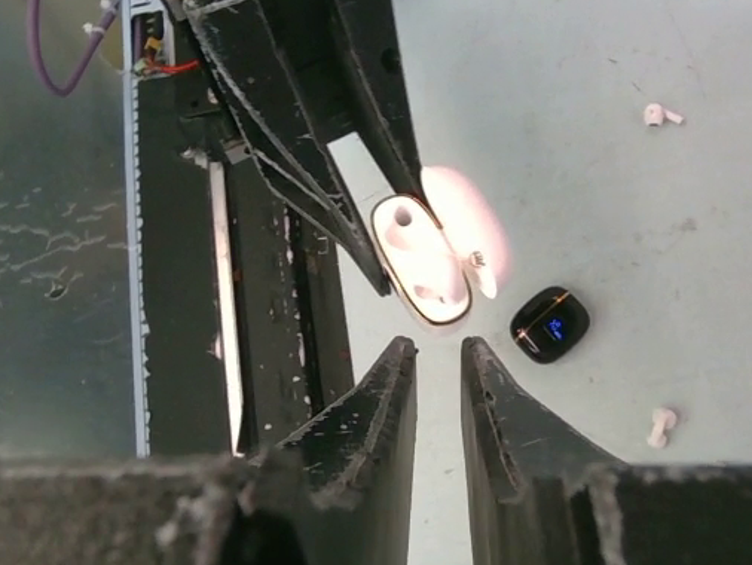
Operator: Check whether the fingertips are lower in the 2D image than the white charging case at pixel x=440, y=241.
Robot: Yep.
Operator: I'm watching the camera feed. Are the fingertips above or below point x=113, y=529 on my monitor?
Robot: Above.
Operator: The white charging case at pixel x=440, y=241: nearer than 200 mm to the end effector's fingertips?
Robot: Yep.
